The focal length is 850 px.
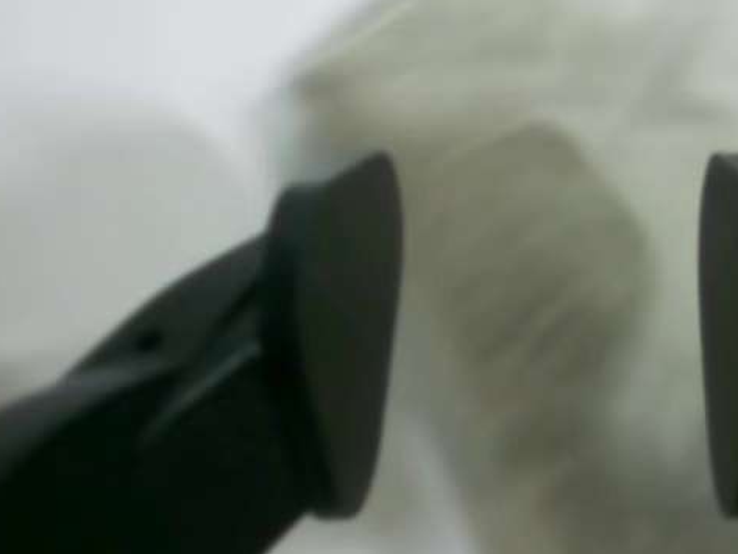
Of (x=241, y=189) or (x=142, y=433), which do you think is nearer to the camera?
(x=142, y=433)

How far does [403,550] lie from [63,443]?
108 mm

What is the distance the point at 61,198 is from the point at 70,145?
0.035 feet

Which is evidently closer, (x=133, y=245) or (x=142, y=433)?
(x=142, y=433)

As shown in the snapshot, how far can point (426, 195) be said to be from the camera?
0.547ft

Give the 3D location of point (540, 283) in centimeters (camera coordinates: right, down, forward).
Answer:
(3.3, 0.1, 16.2)

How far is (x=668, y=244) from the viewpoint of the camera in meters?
0.16

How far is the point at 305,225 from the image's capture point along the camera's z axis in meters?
0.09

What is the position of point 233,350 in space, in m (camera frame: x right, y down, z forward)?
(-0.012, 0.007, 0.086)

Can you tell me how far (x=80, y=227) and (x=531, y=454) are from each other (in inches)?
3.84

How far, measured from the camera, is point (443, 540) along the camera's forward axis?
165mm

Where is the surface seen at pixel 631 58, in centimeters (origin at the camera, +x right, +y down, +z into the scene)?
(5.2, -4.4, 16.4)

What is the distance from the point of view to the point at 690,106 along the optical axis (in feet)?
0.53

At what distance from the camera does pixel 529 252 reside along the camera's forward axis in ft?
0.54

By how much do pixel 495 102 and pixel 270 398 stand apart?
95mm

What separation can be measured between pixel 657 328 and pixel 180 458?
10.5 cm

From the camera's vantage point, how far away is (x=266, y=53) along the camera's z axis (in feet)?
0.59

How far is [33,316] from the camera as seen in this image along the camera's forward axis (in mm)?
180

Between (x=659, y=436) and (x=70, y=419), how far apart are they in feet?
0.38

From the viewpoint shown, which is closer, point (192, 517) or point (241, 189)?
point (192, 517)

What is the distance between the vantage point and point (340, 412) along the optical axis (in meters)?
0.10
